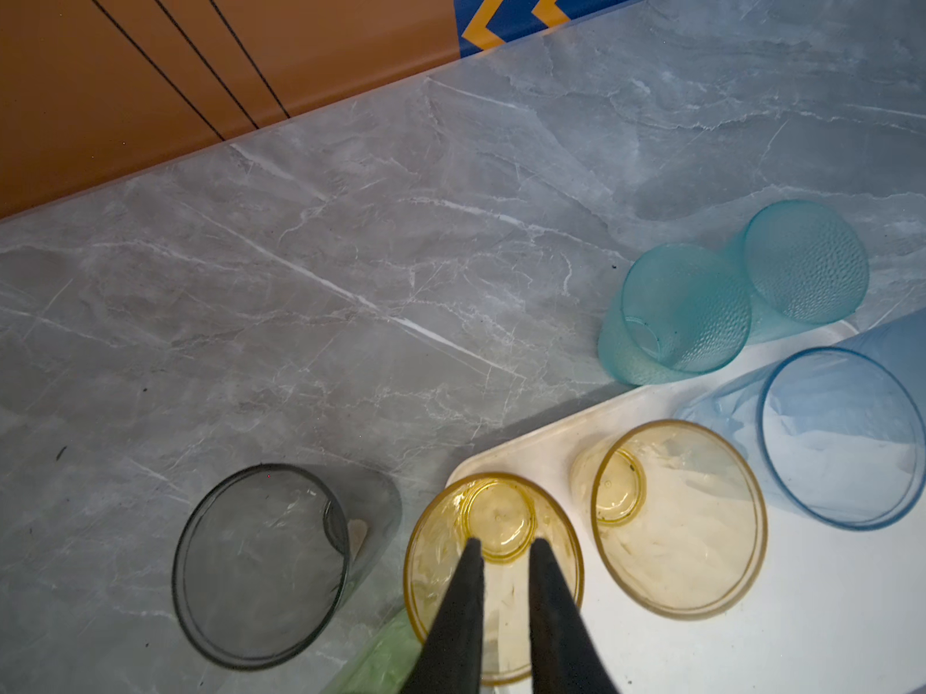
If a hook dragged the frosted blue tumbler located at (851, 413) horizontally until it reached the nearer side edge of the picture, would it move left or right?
right
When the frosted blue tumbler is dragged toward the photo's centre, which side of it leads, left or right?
left
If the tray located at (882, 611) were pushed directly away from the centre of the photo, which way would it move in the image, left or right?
right
